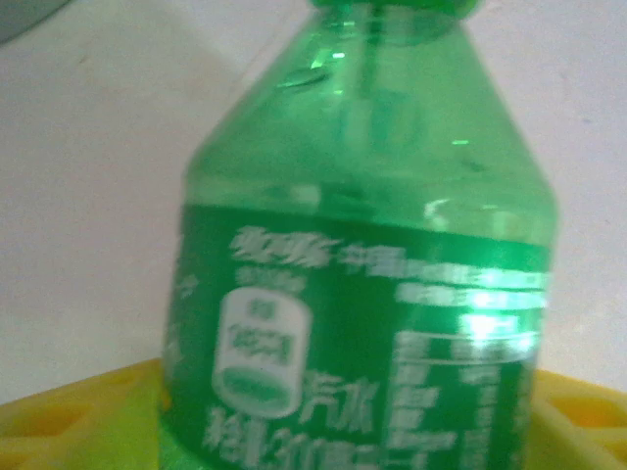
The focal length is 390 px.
closer: point (60, 360) or point (151, 398): point (151, 398)
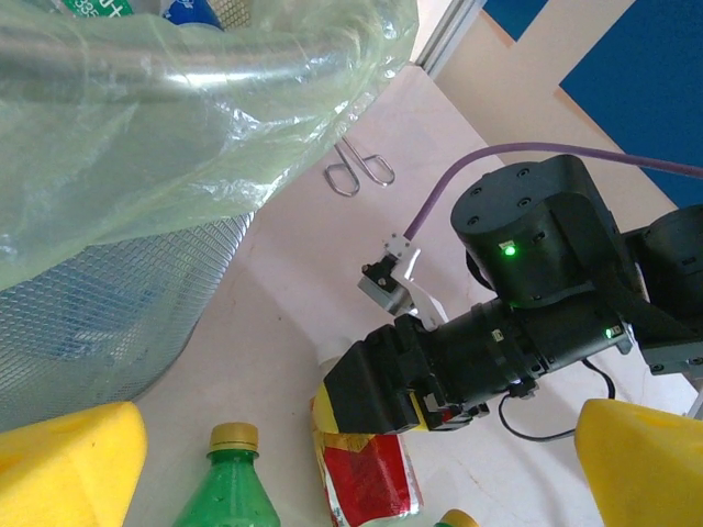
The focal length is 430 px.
closer: point (438, 238) or point (383, 70): point (383, 70)
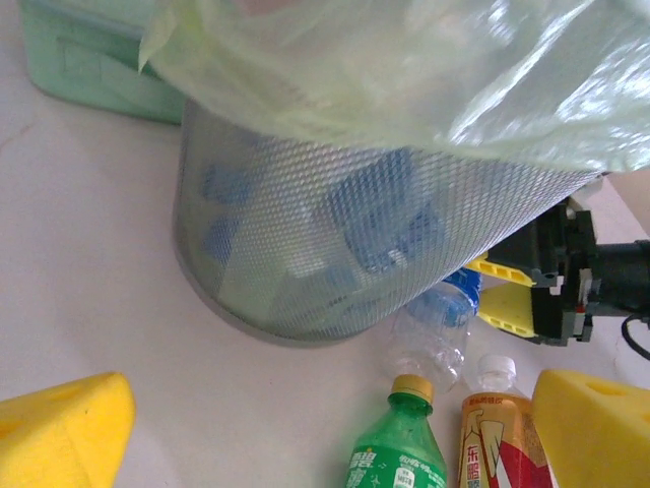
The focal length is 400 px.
closer: point (335, 179) or point (103, 106): point (335, 179)
